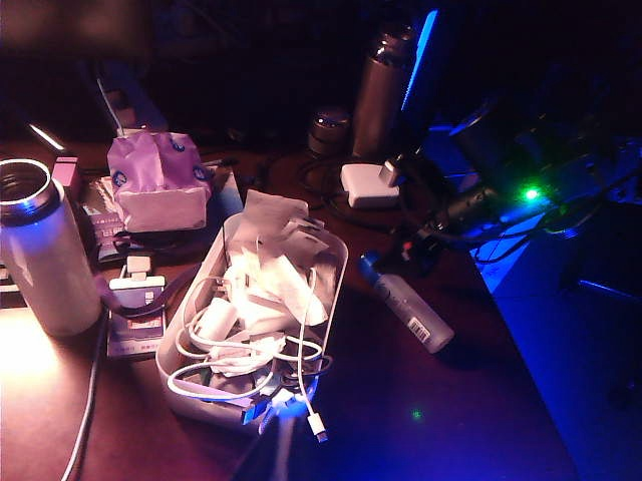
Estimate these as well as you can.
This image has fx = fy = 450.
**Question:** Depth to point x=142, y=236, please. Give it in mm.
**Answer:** 587 mm.

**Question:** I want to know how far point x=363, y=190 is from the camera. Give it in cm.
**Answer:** 70.5 cm.

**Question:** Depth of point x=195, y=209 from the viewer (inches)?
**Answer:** 22.8 in.

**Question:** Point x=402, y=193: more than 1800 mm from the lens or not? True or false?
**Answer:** False.

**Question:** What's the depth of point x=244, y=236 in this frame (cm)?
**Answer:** 53.3 cm.

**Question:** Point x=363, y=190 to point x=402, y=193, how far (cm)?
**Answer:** 8.0 cm.

